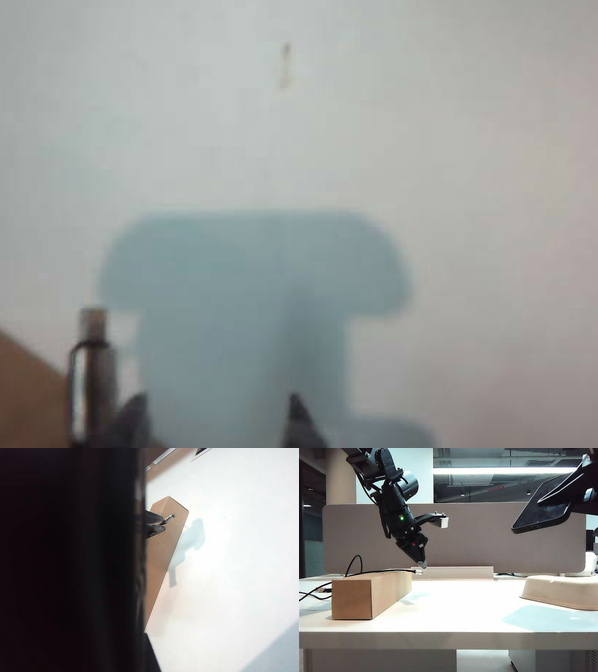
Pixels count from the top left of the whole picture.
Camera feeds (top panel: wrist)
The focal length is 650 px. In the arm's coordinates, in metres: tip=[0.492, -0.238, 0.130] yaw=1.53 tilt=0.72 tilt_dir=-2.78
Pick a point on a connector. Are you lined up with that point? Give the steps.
Connector: pixel (93, 379)
Spot straight below the gripper: (351, 336)
Gap right in the image ≈ -0.035 m
Gap up in the image ≈ -0.002 m
Image right, in the arm's axes = (cos(yaw), sin(yaw)) = (cos(1.53), sin(1.53)) = (0.041, 0.999)
Image up, in the arm's axes = (-sin(yaw), cos(yaw)) = (-0.999, 0.041)
Move = gap right × image right + gap up × image up = -0.035 × (0.041, 0.999) + (-0.002) × (-0.999, 0.041) = (0.001, -0.035) m
New position = tip + move = (0.492, -0.238) + (0.001, -0.035) = (0.493, -0.273) m
Length of the move = √(0.001² + (-0.035)²) = 0.035 m
Lined up (within 0.02 m)? 0.035 ≥ 0.02, so no
